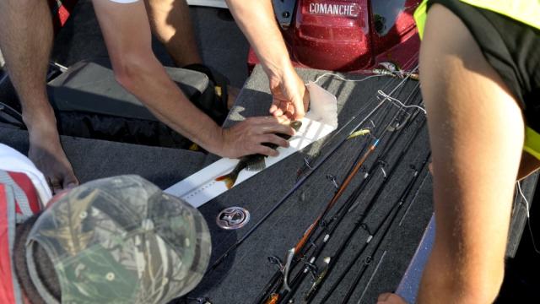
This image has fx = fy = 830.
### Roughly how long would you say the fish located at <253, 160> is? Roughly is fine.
In real life, the fish located at <253, 160> is about 24 cm long.

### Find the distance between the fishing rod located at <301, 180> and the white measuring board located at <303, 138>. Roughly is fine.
The segment joining the fishing rod located at <301, 180> and the white measuring board located at <303, 138> has a length of 16 cm.

